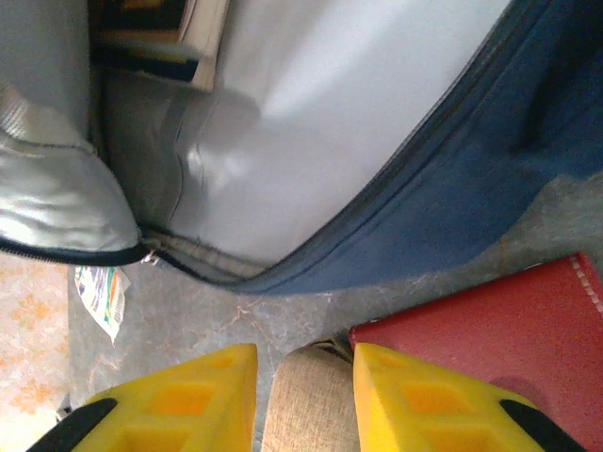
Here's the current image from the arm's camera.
(1) In a straight line, how far is the tan case at pixel (306, 406) from the fingertips (cm)? Return JSON.
Solution: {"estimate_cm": 11.1}
(2) the small printed packet at pixel (100, 289) less than 20 centimeters from the end effector fingertips
Return JSON.
Solution: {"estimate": false}
